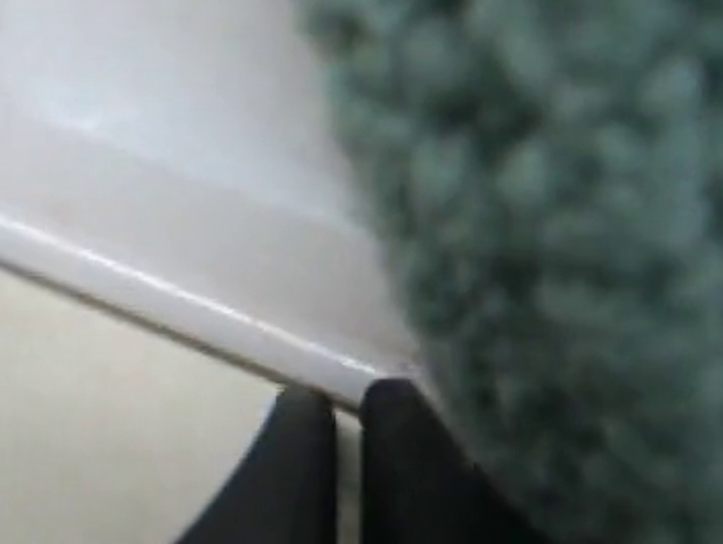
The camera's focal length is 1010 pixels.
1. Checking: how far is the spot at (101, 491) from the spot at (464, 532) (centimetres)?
approximately 7.0 cm
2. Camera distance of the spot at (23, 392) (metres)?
approximately 0.140 m
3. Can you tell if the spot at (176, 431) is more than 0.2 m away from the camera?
no
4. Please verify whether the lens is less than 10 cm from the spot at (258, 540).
yes
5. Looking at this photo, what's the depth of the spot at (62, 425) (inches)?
approximately 5.5 in
